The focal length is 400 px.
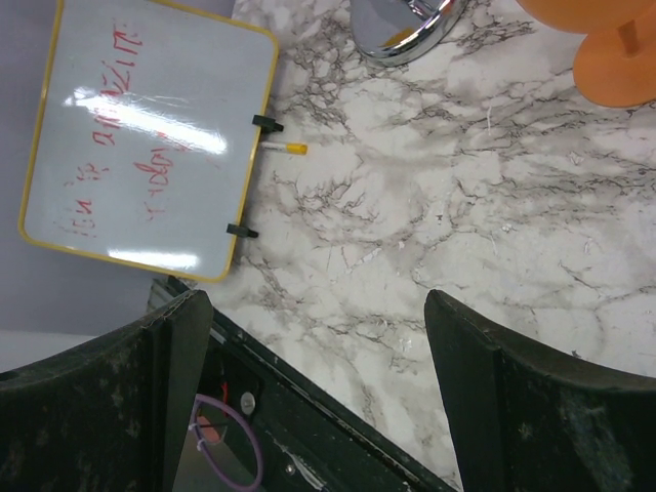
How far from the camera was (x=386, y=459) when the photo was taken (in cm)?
37.4

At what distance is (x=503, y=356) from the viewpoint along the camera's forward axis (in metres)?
0.08

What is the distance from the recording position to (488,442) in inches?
3.54

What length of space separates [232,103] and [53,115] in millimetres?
229

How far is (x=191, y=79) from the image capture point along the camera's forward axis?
0.53 meters

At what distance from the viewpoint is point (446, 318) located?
0.400 ft

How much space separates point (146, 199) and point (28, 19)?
32.2 centimetres

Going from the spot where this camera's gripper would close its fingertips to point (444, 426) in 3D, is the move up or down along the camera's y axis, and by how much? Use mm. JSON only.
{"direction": "down", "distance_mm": 131}

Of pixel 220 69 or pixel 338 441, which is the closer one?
pixel 338 441

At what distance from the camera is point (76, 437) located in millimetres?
72

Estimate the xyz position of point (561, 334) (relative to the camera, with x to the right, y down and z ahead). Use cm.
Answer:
(16.5, 6.1, 28.5)

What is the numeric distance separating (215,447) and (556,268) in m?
0.50

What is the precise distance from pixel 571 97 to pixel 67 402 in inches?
13.89

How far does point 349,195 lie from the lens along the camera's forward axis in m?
0.45

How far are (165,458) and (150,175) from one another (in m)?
0.50

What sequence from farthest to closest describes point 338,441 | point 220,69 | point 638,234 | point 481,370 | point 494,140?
point 220,69, point 338,441, point 494,140, point 638,234, point 481,370

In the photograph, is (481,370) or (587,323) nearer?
(481,370)

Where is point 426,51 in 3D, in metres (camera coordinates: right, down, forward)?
(0.096, -0.197, 0.398)

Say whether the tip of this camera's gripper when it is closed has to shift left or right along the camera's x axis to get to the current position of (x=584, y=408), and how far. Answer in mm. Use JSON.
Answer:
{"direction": "right", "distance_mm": 41}

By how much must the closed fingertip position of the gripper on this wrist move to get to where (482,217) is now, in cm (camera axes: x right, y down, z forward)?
(13.3, -4.6, 18.8)

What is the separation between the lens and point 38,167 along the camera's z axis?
0.52 metres

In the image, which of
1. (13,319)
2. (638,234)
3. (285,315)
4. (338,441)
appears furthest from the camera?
(13,319)

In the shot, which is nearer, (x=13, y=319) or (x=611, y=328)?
(x=611, y=328)

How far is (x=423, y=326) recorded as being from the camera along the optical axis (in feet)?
1.19

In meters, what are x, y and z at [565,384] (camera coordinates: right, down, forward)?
(0.037, 0.022, 0.063)

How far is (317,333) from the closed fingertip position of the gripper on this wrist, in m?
0.32
